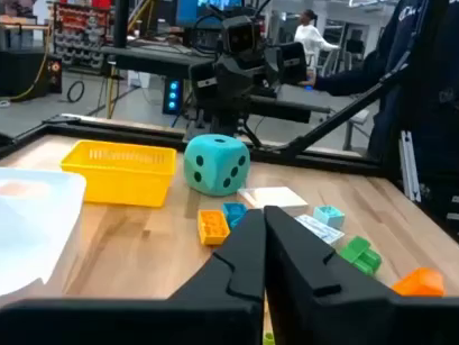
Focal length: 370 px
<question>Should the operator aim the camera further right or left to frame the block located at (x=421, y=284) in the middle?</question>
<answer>right</answer>
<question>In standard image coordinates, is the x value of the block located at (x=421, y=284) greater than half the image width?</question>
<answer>yes</answer>
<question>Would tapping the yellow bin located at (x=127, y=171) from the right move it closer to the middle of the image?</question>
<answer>no</answer>
